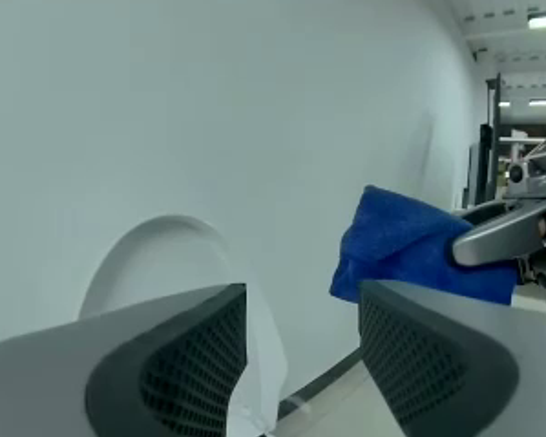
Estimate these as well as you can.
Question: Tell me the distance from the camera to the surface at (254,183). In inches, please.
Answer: 28.7 inches

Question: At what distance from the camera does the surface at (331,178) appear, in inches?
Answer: 37.2 inches

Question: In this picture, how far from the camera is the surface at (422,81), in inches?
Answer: 54.7 inches

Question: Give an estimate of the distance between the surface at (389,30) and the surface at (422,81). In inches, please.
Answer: 18.8 inches

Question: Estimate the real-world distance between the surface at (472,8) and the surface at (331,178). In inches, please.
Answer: 102.9 inches

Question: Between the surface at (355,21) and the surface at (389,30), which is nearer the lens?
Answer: the surface at (355,21)

